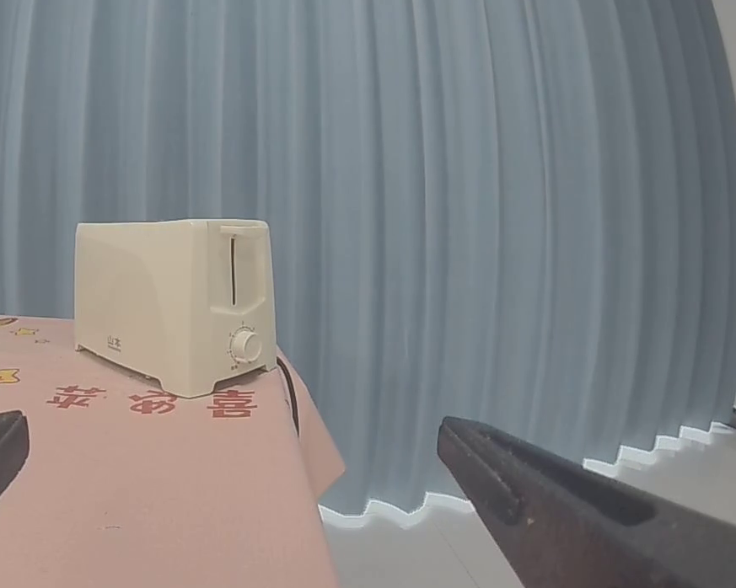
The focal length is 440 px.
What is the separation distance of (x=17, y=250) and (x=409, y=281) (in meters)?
1.12

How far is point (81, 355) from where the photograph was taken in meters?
0.45

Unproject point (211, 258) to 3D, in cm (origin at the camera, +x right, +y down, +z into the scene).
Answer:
(-13.9, -3.0, 37.6)

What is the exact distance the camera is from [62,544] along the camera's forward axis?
0.17 meters

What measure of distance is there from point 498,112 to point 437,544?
131.0 centimetres

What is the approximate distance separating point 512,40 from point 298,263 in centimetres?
99.2

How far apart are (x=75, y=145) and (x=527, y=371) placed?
151.4 cm

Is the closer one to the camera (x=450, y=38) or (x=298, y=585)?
(x=298, y=585)

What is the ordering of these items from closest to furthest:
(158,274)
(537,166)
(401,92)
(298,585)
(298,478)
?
(298,585) < (298,478) < (158,274) < (401,92) < (537,166)

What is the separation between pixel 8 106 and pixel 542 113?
5.382 feet

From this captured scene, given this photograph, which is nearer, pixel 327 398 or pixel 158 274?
pixel 158 274

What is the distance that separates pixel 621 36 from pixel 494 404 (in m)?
1.36

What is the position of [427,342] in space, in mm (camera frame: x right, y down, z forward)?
(174, 141, 1318)

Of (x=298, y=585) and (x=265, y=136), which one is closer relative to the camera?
(x=298, y=585)

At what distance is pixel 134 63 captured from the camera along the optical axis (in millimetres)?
971

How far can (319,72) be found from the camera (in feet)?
3.72

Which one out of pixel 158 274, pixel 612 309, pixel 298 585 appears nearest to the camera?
pixel 298 585

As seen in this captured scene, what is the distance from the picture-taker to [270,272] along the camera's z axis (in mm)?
448

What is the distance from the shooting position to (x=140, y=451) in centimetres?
27.6

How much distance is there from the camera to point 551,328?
1.44 m

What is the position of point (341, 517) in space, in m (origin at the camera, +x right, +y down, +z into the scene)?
(-0.053, 0.710, 1.366)

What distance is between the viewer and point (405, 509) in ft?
4.63

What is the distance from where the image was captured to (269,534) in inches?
8.66
